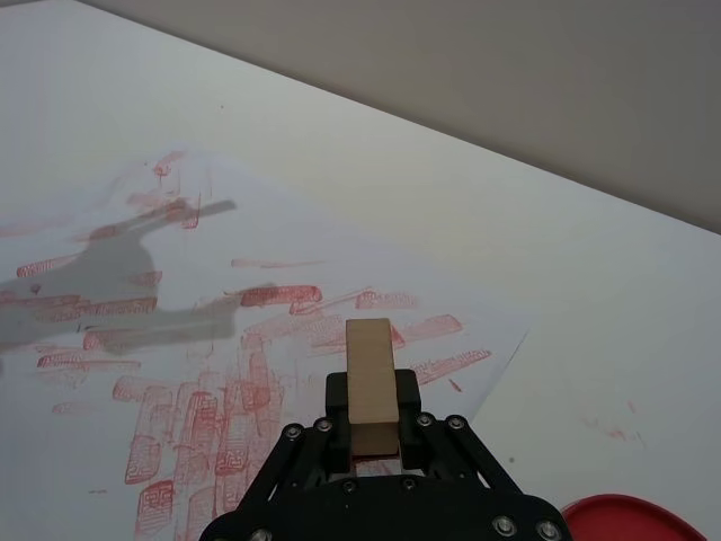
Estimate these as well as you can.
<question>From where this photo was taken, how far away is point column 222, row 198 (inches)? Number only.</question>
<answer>11.7</answer>
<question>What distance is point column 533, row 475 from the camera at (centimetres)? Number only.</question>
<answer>17.9</answer>
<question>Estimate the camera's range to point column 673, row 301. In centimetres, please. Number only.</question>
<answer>24.7</answer>
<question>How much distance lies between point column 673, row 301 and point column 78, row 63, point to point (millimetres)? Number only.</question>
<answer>559</answer>
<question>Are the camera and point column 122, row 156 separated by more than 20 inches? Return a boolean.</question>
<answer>False</answer>
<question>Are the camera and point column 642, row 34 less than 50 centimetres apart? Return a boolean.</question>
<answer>True</answer>
